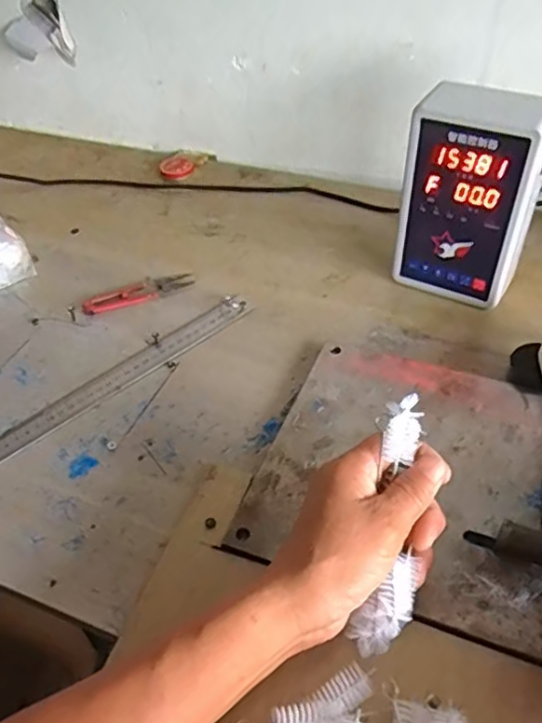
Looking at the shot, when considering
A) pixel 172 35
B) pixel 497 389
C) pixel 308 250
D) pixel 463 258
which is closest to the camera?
pixel 497 389

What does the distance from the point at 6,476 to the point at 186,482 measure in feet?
0.51

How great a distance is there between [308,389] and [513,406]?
171mm

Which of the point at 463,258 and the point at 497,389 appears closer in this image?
the point at 497,389

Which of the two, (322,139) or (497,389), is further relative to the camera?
(322,139)

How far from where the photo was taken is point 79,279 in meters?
0.70

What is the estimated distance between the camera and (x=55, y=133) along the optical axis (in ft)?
3.21

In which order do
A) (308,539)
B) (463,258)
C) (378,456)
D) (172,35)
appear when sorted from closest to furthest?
(308,539), (378,456), (463,258), (172,35)

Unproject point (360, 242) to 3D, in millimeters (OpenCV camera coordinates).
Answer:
(105, -139, 747)

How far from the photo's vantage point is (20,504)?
48.9cm

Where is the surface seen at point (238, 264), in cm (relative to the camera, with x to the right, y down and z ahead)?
(-3.7, -10.9, 71.3)

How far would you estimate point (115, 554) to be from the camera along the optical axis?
0.45 meters

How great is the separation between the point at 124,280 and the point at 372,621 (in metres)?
0.47

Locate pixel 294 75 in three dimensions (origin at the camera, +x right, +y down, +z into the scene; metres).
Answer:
(0.028, -0.343, 0.775)

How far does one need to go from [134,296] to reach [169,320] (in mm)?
62

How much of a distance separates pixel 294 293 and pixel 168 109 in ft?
1.26

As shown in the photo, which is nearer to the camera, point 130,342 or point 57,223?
point 130,342

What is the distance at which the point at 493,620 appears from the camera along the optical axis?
39.0cm

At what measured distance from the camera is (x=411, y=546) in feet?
1.24

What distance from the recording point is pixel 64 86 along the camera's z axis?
90.7 cm

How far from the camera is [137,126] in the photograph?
3.012ft

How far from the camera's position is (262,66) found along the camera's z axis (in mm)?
789

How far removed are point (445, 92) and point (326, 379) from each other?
264 mm
